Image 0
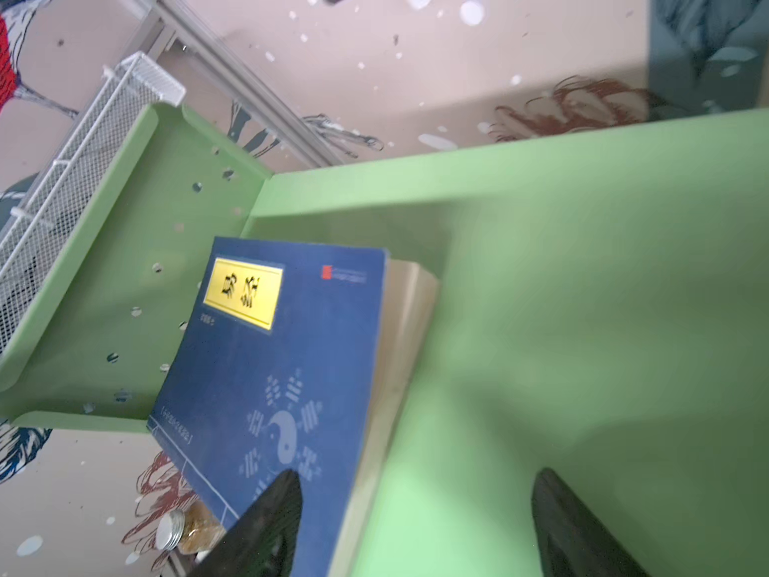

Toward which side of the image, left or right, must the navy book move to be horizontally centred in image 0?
Right
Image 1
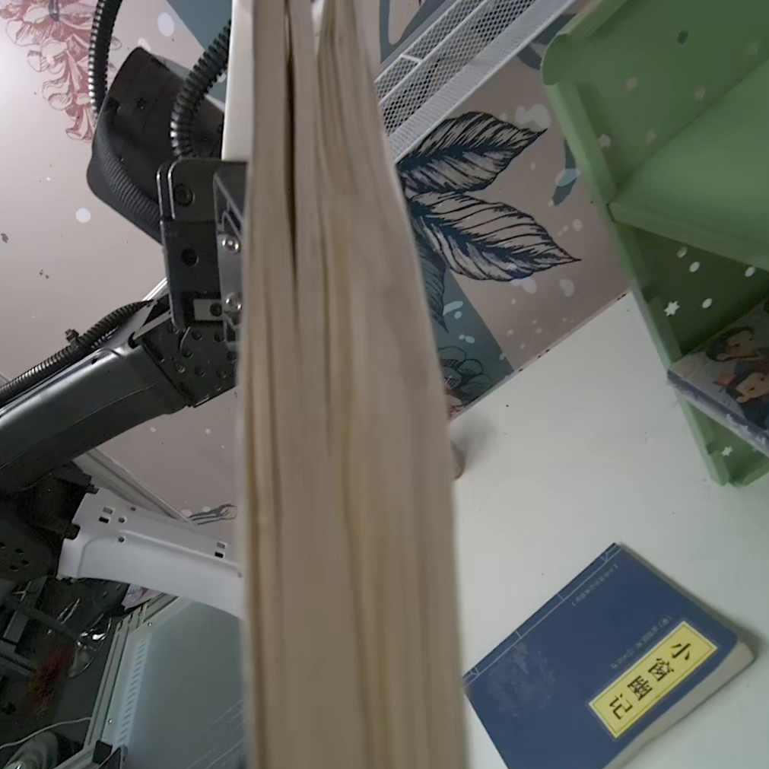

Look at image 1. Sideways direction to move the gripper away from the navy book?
Left
